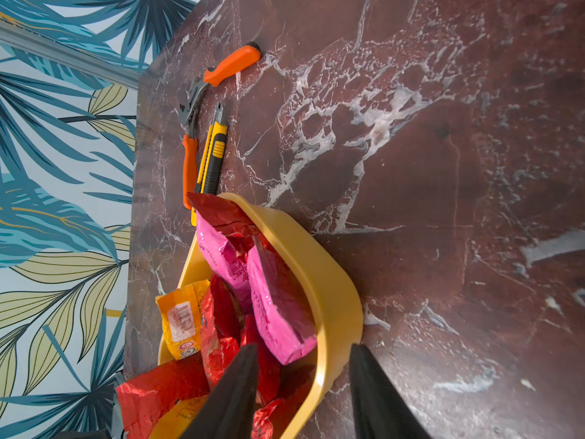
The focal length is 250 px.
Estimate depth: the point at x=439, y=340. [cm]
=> around 14.7 centimeters
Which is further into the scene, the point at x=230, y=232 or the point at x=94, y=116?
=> the point at x=94, y=116
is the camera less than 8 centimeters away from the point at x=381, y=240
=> nope
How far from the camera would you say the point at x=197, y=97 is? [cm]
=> around 36.8 centimeters
